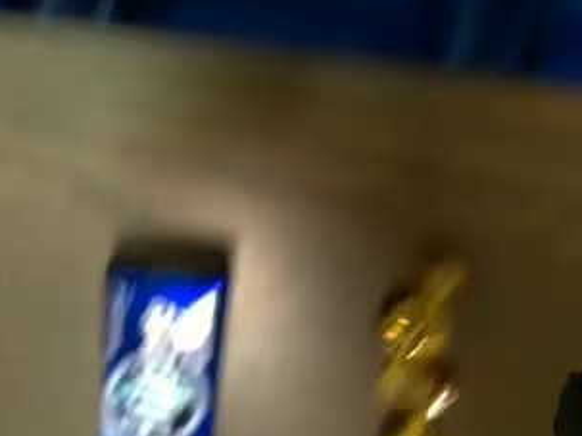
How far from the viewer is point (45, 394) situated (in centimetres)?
21.8

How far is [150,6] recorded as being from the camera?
0.16 meters

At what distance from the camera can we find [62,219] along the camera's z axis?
20.4 centimetres

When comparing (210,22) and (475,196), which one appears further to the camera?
(475,196)

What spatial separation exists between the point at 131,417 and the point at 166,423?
11 mm

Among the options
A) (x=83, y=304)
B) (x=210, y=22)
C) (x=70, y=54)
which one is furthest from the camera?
(x=83, y=304)

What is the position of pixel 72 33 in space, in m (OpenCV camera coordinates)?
(-0.068, -0.057, 0.190)

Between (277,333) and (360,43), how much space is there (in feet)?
0.34

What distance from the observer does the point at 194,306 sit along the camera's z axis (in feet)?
0.61

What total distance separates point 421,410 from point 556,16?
13.8 centimetres

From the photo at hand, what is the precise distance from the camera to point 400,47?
17.1 cm

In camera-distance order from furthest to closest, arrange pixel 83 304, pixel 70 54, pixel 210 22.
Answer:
1. pixel 83 304
2. pixel 70 54
3. pixel 210 22

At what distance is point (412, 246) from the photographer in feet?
0.70

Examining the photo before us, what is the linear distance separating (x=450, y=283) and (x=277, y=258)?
2.31 inches

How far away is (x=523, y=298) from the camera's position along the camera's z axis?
8.77 inches

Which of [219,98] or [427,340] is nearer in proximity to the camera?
[219,98]

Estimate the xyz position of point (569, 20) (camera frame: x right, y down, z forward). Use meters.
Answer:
(0.082, -0.058, 0.184)

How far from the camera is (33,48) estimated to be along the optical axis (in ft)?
0.62

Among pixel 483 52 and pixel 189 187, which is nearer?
pixel 483 52

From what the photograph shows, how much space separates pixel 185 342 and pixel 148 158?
5.9 cm

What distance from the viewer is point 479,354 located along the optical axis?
0.23 m

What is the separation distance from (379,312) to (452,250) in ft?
0.11

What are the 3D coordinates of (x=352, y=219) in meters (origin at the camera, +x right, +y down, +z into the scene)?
(0.020, 0.000, 0.210)
